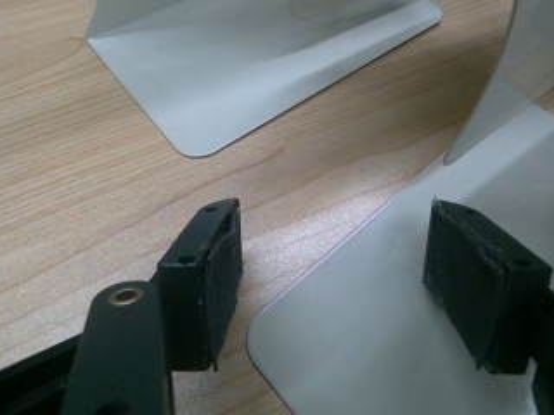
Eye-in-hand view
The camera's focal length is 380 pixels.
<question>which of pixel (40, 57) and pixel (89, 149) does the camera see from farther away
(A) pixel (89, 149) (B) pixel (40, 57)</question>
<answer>B</answer>
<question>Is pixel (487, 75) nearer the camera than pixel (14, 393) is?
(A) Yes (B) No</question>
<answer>B</answer>
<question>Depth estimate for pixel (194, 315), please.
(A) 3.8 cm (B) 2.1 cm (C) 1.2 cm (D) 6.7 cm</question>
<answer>D</answer>
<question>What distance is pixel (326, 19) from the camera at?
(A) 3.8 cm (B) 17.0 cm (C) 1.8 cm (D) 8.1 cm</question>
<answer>B</answer>
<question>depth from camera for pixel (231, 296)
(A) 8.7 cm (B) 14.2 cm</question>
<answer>A</answer>
